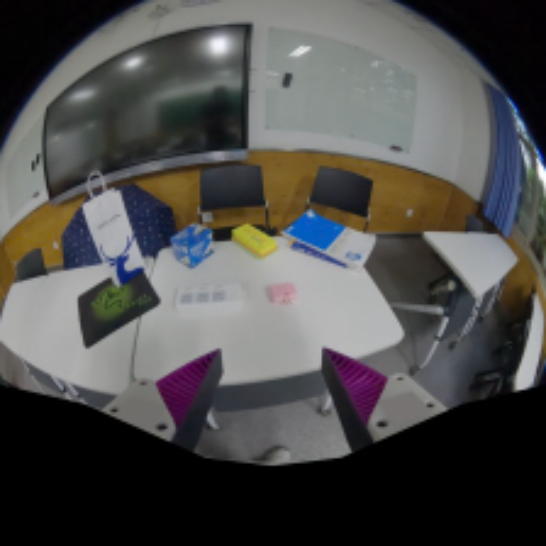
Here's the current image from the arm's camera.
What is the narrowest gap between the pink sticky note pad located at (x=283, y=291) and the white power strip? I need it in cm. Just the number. 6.9
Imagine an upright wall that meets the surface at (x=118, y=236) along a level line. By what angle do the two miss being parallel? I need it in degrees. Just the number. 4
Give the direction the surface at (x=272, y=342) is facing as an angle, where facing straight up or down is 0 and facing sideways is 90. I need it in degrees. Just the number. 0
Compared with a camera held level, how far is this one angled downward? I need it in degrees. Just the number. 43
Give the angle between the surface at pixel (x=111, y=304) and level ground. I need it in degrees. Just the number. 1
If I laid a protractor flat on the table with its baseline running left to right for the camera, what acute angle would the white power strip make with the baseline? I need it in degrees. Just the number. 8
